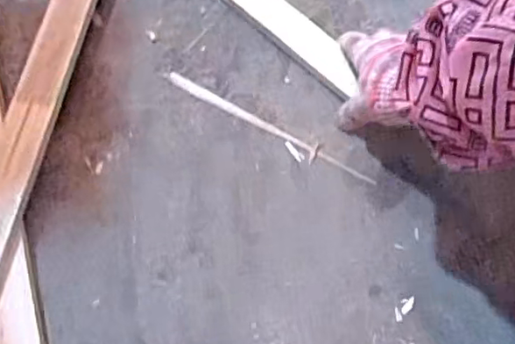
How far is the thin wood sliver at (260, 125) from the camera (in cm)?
57.1
